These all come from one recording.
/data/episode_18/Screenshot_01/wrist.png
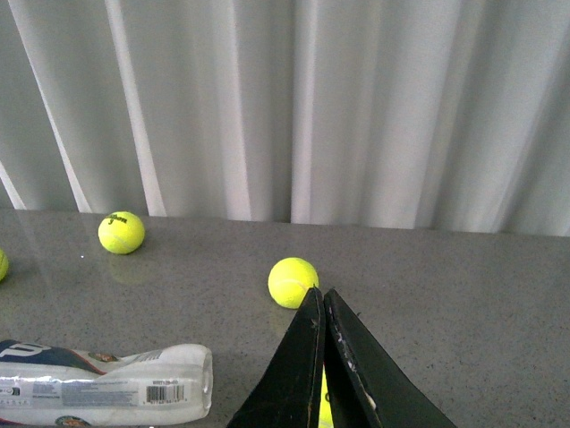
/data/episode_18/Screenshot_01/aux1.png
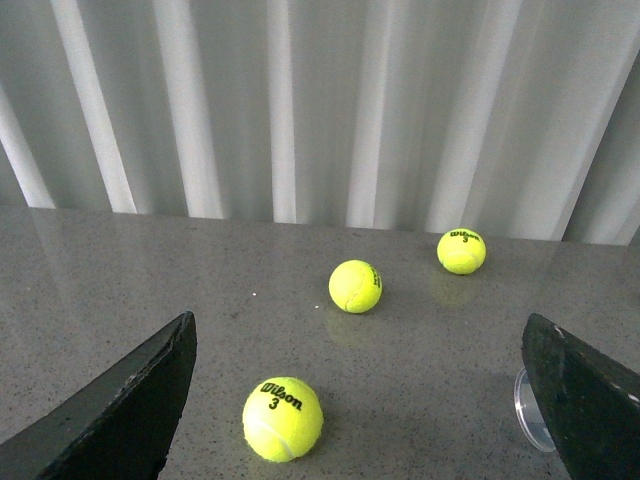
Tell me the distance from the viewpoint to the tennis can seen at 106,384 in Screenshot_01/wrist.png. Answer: 298 mm
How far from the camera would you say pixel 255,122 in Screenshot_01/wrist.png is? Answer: 587 mm
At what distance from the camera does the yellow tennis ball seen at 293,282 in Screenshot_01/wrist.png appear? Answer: 453 mm
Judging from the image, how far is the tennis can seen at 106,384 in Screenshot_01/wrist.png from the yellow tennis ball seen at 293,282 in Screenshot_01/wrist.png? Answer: 232 mm
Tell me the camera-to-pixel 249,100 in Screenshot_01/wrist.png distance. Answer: 562 mm
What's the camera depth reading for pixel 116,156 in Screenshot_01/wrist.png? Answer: 678 mm
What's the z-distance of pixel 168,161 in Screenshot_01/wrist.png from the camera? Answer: 642 mm
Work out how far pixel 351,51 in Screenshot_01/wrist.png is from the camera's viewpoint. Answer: 535 mm
